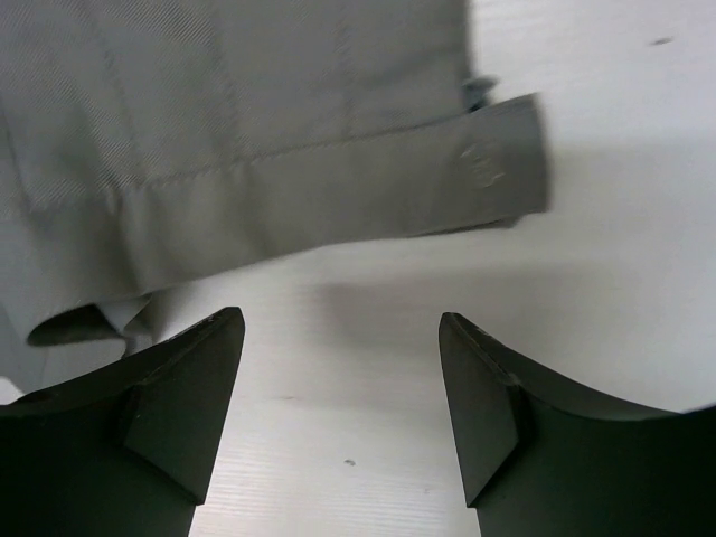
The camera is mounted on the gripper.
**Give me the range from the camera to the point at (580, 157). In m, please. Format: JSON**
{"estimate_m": 0.153}

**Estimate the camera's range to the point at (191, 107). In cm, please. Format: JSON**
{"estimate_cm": 16.4}

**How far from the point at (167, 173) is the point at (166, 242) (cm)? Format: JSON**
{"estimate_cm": 2.7}

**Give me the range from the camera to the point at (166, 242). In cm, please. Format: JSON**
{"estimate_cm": 17.5}

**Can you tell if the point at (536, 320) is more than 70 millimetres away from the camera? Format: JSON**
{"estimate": true}

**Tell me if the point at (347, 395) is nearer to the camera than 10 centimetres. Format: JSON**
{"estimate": false}

